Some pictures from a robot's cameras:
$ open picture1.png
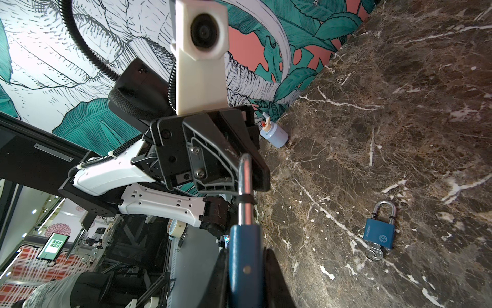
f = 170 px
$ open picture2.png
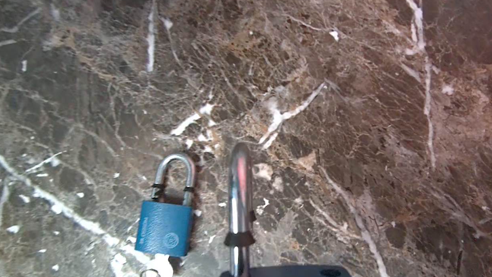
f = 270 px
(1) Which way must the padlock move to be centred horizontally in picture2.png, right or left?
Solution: right
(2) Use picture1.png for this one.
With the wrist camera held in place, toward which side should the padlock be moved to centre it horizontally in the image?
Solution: left
